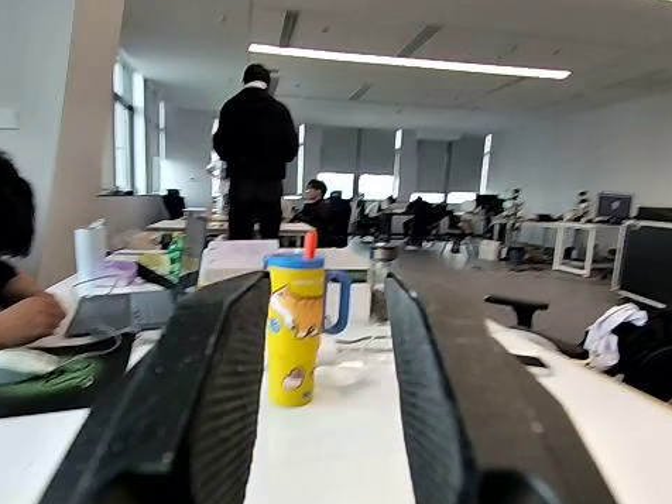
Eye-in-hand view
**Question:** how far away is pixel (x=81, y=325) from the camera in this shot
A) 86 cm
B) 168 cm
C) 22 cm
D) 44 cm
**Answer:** A

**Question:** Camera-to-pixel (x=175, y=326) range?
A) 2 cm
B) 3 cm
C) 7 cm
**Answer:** C

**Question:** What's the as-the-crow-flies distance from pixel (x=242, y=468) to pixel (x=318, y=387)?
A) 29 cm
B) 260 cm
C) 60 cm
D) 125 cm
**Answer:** C

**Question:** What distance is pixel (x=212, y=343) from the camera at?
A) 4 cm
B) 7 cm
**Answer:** B

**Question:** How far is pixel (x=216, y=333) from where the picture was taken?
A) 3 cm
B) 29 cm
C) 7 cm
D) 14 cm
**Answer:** C

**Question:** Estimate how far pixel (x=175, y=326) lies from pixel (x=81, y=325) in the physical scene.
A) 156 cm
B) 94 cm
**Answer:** B

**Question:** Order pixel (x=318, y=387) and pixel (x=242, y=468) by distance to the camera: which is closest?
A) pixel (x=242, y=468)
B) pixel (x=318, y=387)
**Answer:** A

